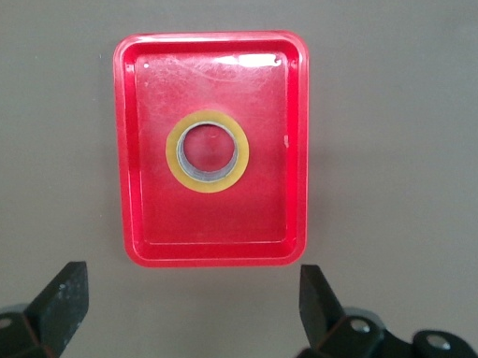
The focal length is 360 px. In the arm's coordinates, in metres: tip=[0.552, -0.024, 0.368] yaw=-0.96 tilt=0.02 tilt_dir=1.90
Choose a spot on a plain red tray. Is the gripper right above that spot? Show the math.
Plain red tray: pixel (249, 77)
Going straight down, the gripper lands at: (216, 154)
Offset right in the picture ~ 0.049 m
Offset up in the picture ~ 0.111 m
Picture right, in the arm's axes = (cos(yaw), sin(yaw)) = (cos(-0.96), sin(-0.96)) = (0.574, -0.819)
Picture up, in the arm's axes = (-sin(yaw), cos(yaw)) = (0.819, 0.574)
Move = offset right * picture right + offset up * picture up = 0.049 * (0.574, -0.819) + 0.111 * (0.819, 0.574) = (0.119, 0.024) m
Target = tip + move = (0.552, -0.024) + (0.119, 0.024) = (0.671, 0.000) m
Distance to move = sqrt(0.119**2 + 0.024**2) = 0.121 m
Lined up (within 0.02 m)? 0.121 >= 0.02, so no
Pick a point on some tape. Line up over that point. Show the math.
Tape: pixel (201, 181)
Going straight down, the gripper lands at: (216, 154)
Offset right in the picture ~ -0.020 m
Offset up in the picture ~ -0.031 m
Picture right, in the arm's axes = (cos(yaw), sin(yaw)) = (cos(-0.96), sin(-0.96)) = (0.574, -0.819)
Picture up, in the arm's axes = (-sin(yaw), cos(yaw)) = (0.819, 0.574)
Move = offset right * picture right + offset up * picture up = -0.020 * (0.574, -0.819) + (-0.031) * (0.819, 0.574) = (-0.037, -0.001) m
Target = tip + move = (0.552, -0.024) + (-0.037, -0.001) = (0.515, -0.025) m
Distance to move = sqrt((-0.037)**2 + (-0.001)**2) = 0.037 m
Already lined up (within 0.02 m)? 0.037 >= 0.02, so no
